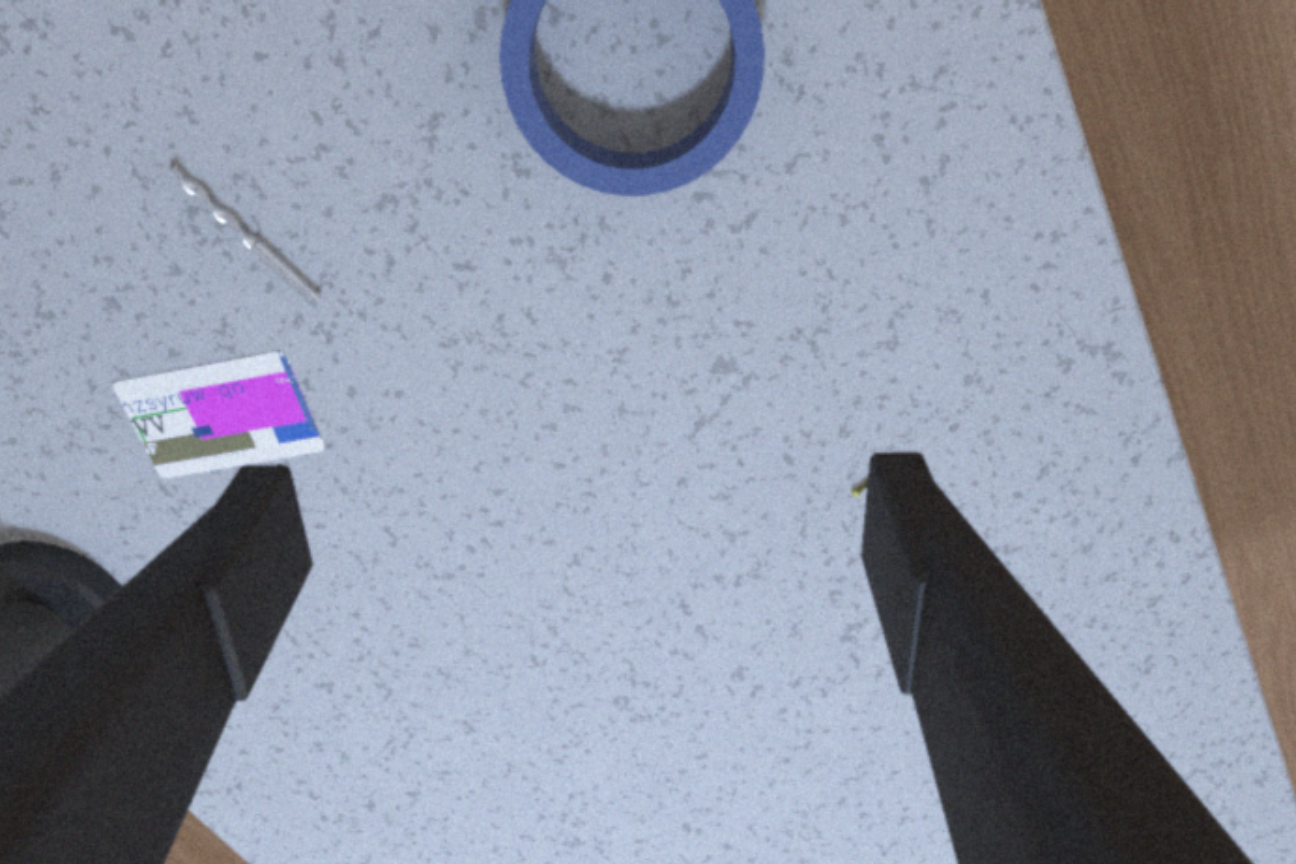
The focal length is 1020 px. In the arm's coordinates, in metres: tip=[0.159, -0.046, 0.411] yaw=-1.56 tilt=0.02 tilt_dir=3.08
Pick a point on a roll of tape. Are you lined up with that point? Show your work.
Roll of tape: pixel (623, 165)
Going straight down, the gripper lands at: (637, 29)
Gap right in the image: about -0.007 m
Gap up in the image: about -0.047 m
Image right, in the arm's axes = (cos(yaw), sin(yaw)) = (cos(-1.56), sin(-1.56)) = (0.011, -1.000)
Image up, in the arm's axes = (-sin(yaw), cos(yaw)) = (1.000, 0.011)
Move = gap right * image right + gap up * image up = -0.007 * (0.011, -1.000) + (-0.047) * (1.000, 0.011) = (-0.047, 0.006) m
Goal = tip + move = (0.159, -0.046) + (-0.047, 0.006) = (0.112, -0.040) m
Length of the move = sqrt((-0.047)^2 + 0.006^2) = 0.047 m
Lined up (within 0.02 m)? 0.047 >= 0.02, so no
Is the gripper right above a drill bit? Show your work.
Drill bit: pixel (249, 240)
Going straight down, the gripper lands at: (637, 29)
Gap right in the image: about -0.167 m
Gap up in the image: about -0.078 m
Image right, in the arm's axes = (cos(yaw), sin(yaw)) = (cos(-1.56), sin(-1.56)) = (0.011, -1.000)
Image up, in the arm's axes = (-sin(yaw), cos(yaw)) = (1.000, 0.011)
Move = gap right * image right + gap up * image up = -0.167 * (0.011, -1.000) + (-0.078) * (1.000, 0.011) = (-0.080, 0.166) m
Goal = tip + move = (0.159, -0.046) + (-0.080, 0.166) = (0.079, 0.120) m
Length of the move = sqrt((-0.080)^2 + 0.166^2) = 0.184 m
Lined up (within 0.02 m)? 0.184 >= 0.02, so no
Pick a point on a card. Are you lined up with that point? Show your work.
Card: pixel (221, 414)
Going straight down, the gripper lands at: (637, 29)
Gap right in the image: about -0.202 m
Gap up in the image: about -0.164 m
Image right, in the arm's axes = (cos(yaw), sin(yaw)) = (cos(-1.56), sin(-1.56)) = (0.011, -1.000)
Image up, in the arm's axes = (-sin(yaw), cos(yaw)) = (1.000, 0.011)
Move = gap right * image right + gap up * image up = -0.202 * (0.011, -1.000) + (-0.164) * (1.000, 0.011) = (-0.166, 0.200) m
Goal = tip + move = (0.159, -0.046) + (-0.166, 0.200) = (-0.007, 0.154) m
Length of the move = sqrt((-0.166)^2 + 0.200^2) = 0.260 m
Lined up (within 0.02 m)? 0.260 >= 0.02, so no
